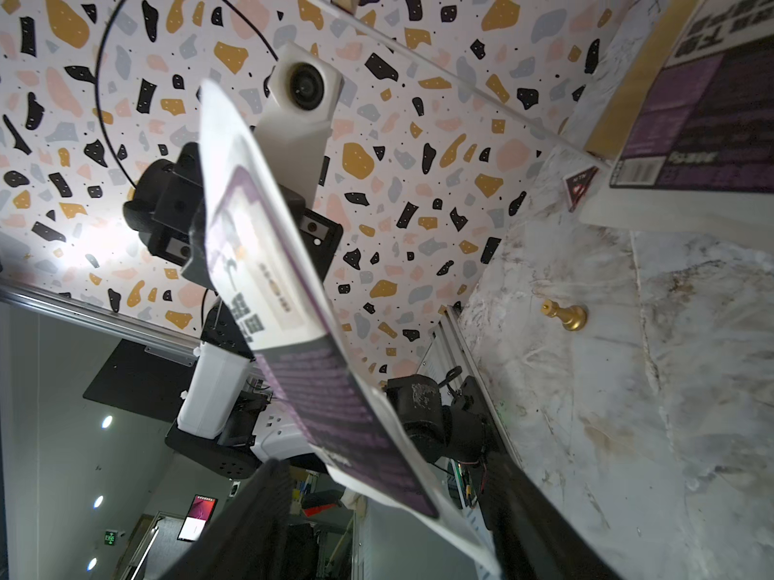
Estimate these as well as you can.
<question>left shift needed to align gripper with the small brass knob at pixel (x=572, y=315)? Answer yes or no.</question>
<answer>no</answer>
<question>How far must the jaws travel forward to reach the level of the small brass knob at pixel (x=572, y=315), in cm?</question>
<answer>25.8 cm</answer>
